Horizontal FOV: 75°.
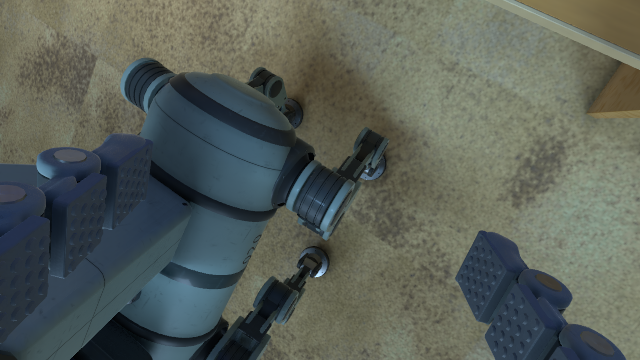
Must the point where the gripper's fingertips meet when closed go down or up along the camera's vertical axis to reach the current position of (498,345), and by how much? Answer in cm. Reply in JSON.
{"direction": "down", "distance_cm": 3.7}

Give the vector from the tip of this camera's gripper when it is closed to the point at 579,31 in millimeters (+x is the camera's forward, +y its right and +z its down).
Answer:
(170, 200, -125)

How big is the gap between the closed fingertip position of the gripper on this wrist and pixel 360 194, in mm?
1043

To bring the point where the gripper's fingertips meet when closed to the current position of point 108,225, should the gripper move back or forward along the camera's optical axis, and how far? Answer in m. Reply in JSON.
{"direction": "back", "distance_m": 0.024}

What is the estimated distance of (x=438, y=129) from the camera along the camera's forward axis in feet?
3.56

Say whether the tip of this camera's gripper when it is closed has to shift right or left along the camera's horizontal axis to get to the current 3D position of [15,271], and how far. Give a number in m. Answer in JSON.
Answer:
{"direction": "left", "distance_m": 0.057}

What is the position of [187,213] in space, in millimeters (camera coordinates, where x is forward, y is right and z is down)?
(586, -185, 47)

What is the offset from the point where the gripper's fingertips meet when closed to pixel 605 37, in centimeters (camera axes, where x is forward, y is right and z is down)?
(16.5, 21.6, -11.9)

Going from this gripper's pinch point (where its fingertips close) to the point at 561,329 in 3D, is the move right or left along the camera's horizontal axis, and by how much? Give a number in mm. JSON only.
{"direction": "right", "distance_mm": 66}

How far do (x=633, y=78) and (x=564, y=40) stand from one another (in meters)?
0.24

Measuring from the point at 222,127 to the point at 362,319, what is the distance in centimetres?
84.9

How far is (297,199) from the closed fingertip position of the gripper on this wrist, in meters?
0.49

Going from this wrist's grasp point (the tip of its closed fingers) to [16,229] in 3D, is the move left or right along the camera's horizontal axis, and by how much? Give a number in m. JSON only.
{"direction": "left", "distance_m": 0.058}

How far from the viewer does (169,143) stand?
60.7 cm

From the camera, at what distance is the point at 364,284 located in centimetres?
121.7

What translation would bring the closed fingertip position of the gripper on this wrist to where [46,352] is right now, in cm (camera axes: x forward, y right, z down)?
(20.3, -22.8, 13.3)

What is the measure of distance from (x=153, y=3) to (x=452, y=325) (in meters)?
1.33

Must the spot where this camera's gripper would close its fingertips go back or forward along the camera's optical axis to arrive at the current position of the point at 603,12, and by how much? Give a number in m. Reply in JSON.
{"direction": "forward", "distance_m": 0.163}

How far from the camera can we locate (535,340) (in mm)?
109

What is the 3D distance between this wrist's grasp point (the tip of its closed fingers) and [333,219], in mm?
494
